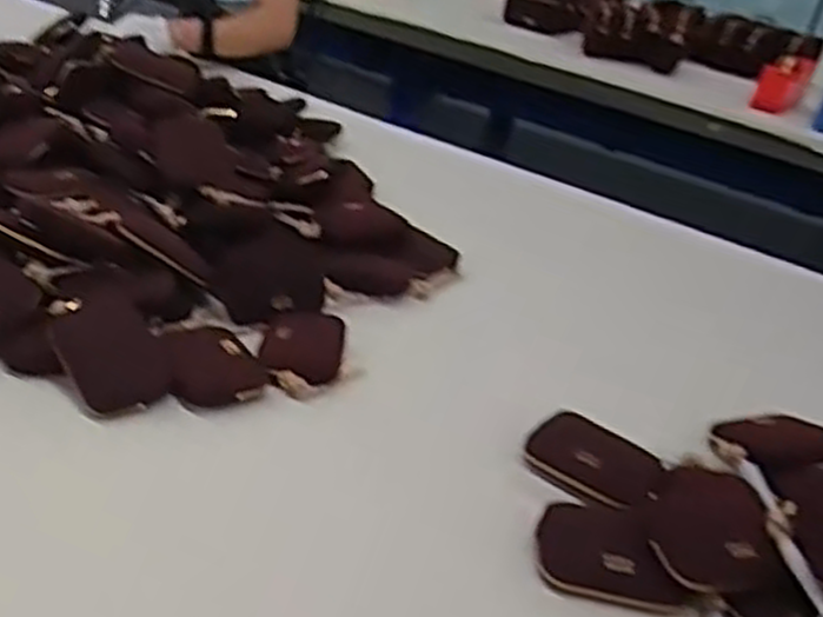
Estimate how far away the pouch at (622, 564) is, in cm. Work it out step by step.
Edge pixels: (537, 561), (690, 593)
Real span ≈ 12.2 cm
Span in pixels = √((690 − 537)² + (593 − 561)²) = 156 px
Focal length ≈ 920 px
Distance = focal length × real span ÷ span in pixels = 920 × 12.2 ÷ 156 = 71.9 cm
